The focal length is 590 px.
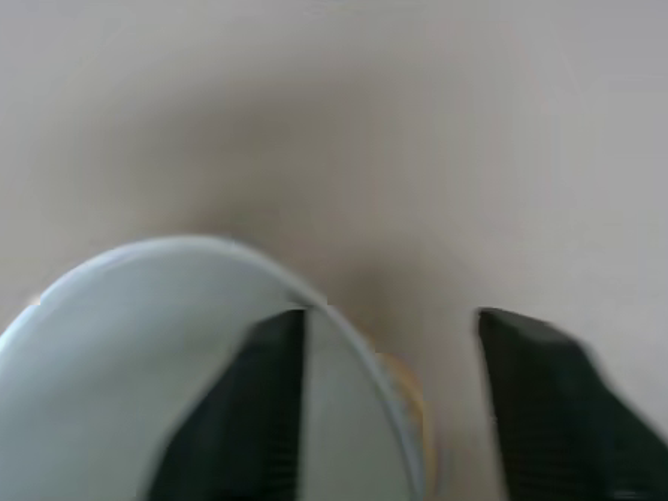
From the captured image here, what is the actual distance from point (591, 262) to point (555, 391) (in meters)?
0.090

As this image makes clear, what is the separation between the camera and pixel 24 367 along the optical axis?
10.2 cm

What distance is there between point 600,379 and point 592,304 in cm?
8.2

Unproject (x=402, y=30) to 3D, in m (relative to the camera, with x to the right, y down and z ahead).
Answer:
(0.020, -0.065, 0.178)

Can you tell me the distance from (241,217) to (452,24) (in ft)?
0.275

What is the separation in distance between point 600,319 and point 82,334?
12.2 cm

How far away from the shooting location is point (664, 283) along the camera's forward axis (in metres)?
0.148

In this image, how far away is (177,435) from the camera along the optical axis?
69 mm

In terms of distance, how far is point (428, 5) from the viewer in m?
0.177

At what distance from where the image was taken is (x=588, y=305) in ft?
0.494

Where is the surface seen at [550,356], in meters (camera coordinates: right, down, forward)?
(0.028, 0.014, 0.076)

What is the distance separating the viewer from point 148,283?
96mm

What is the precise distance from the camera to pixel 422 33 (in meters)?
0.176

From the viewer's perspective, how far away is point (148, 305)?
0.097 meters

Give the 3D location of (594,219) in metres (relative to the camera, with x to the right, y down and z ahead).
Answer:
(0.068, -0.008, 0.154)

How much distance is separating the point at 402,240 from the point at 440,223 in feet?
0.036

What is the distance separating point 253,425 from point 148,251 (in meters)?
0.041

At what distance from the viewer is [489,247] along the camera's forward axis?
158 millimetres
